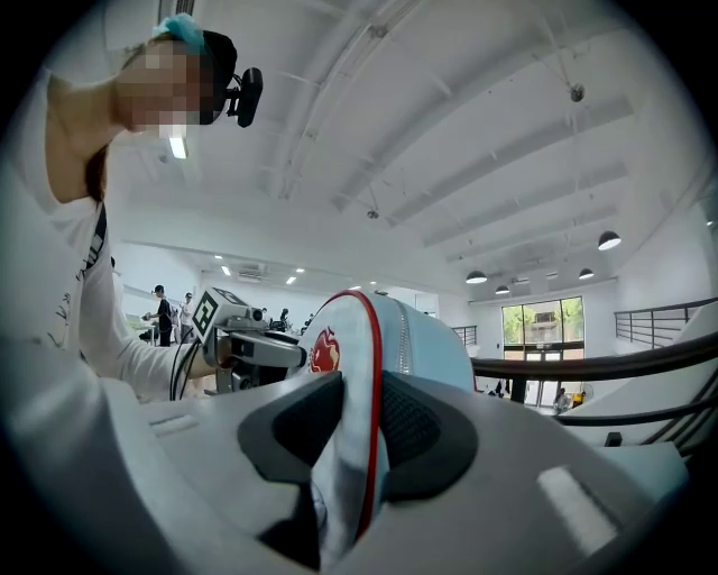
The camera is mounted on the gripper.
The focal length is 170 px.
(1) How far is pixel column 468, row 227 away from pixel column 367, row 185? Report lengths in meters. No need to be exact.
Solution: They're about 3.1 m apart.
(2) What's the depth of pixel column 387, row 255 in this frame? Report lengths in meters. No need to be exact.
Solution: Approximately 4.4 m.
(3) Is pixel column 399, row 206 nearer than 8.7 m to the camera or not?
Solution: yes
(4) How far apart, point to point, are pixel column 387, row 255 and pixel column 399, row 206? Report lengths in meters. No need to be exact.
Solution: About 1.3 m apart.
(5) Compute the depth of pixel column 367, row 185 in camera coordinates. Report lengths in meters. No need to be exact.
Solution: Pixel column 367, row 185 sits about 2.8 m away.
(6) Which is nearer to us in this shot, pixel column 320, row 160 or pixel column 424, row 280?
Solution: I'd say pixel column 320, row 160.
